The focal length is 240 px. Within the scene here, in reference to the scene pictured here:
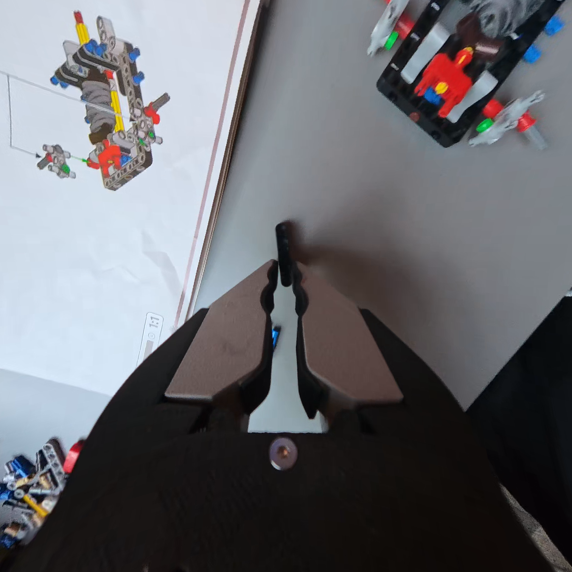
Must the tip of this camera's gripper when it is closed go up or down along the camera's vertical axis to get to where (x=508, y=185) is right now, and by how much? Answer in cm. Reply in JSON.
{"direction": "up", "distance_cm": 4.8}

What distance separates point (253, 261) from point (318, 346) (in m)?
0.09

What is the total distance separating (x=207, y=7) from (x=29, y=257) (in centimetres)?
16.9

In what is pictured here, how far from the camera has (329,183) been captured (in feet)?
0.48

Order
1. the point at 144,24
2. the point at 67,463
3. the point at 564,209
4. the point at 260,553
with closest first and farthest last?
the point at 260,553, the point at 144,24, the point at 564,209, the point at 67,463

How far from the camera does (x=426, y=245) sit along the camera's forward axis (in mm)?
157

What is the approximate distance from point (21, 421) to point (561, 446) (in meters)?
0.42

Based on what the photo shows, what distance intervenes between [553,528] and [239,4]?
455 mm

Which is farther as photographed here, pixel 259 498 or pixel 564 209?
pixel 564 209

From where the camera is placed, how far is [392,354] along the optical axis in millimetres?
76

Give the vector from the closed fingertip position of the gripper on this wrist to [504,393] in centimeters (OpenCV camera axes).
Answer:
(21.1, 11.9, 7.9)

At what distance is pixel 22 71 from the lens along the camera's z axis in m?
0.12

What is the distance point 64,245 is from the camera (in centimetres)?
14.6

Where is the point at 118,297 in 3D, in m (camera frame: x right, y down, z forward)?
(-0.108, 0.007, 0.155)

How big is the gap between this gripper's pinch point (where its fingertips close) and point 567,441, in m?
0.27

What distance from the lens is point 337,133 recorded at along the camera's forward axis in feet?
0.46

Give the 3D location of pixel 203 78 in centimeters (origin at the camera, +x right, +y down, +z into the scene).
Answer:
(-4.2, -10.5, 12.1)

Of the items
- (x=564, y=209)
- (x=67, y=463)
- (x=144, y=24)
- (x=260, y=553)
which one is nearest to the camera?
(x=260, y=553)

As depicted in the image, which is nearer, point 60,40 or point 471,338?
point 60,40

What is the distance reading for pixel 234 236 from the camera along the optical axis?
153 mm

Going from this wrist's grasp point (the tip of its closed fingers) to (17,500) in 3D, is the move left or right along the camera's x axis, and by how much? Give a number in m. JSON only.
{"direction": "left", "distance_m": 0.209}

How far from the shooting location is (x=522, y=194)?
151 millimetres

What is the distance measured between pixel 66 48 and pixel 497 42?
205 millimetres

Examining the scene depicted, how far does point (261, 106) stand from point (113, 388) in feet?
0.69

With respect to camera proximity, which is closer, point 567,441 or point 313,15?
point 313,15

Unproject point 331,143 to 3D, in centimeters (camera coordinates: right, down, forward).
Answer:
(2.7, -8.4, 14.1)

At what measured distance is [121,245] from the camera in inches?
5.75
